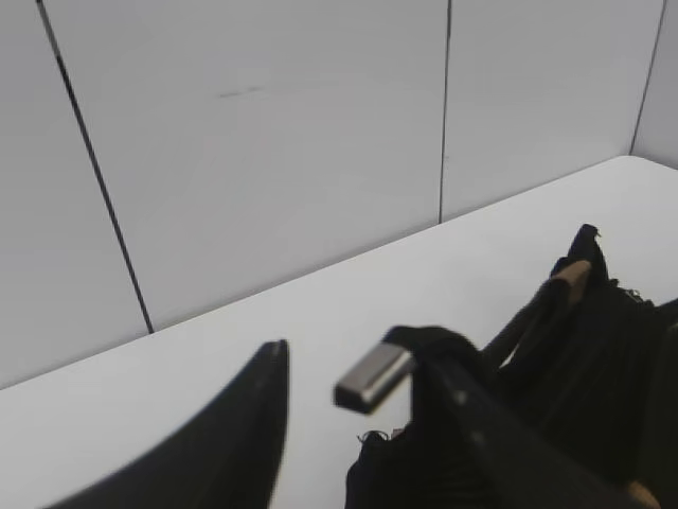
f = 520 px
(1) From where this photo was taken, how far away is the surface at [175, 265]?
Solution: About 46.6 cm.
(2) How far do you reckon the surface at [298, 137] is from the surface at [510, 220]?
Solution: Best guess: 27.4 cm.
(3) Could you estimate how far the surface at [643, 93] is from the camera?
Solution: The surface at [643, 93] sits about 68.5 cm away.
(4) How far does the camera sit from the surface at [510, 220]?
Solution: Around 59.4 cm.
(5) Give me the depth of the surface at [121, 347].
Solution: It's 46.5 cm away.
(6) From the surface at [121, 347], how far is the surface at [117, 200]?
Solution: approx 13.9 cm
